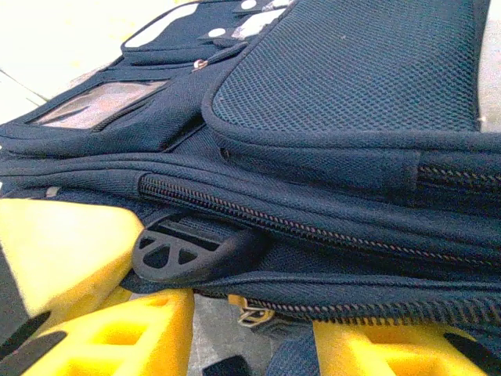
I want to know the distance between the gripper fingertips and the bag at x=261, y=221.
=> 26 mm
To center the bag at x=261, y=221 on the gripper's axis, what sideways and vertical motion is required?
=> 2 mm to the right; 25 mm up
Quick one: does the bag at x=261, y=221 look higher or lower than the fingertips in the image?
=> higher
